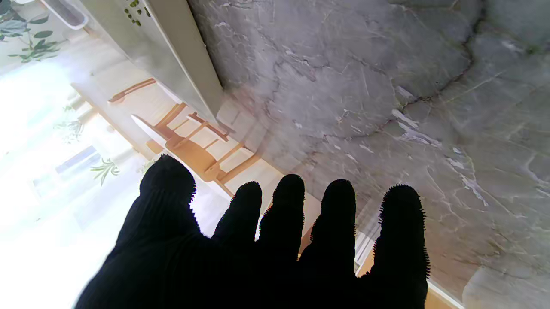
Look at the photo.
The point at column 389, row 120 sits 0.153 m from the camera.
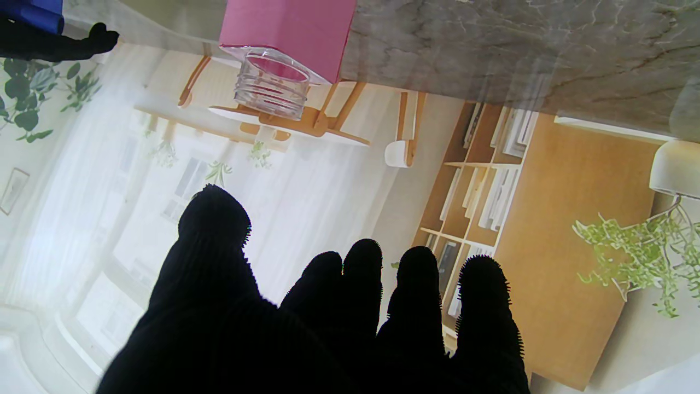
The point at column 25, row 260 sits 0.797 m from the camera.
